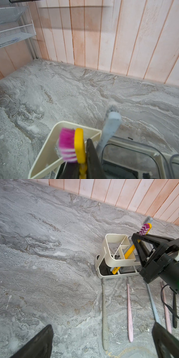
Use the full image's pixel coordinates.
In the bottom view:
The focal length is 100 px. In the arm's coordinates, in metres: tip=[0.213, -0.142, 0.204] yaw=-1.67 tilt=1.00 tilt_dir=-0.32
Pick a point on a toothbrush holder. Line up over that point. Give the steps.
Toothbrush holder: at (110, 237)
Spot straight below the gripper: (78, 328)
Gap right in the image ~ 0.051 m
Gap up in the image ~ 0.199 m
Image right, in the arm's axes = (cos(yaw), sin(yaw)) = (cos(-1.67), sin(-1.67)) = (-0.099, -0.995)
Image up, in the arm's axes = (-sin(yaw), cos(yaw)) = (0.995, -0.099)
Move = gap right * image right + gap up * image up = 0.051 * (-0.099, -0.995) + 0.199 * (0.995, -0.099) = (0.193, -0.070) m
Goal = tip + move = (0.213, -0.142) + (0.193, -0.070) = (0.406, -0.212) m
Length of the move = sqrt(0.193**2 + (-0.070)**2) = 0.205 m
Already lined up (within 0.02 m)? 0.205 >= 0.02, so no
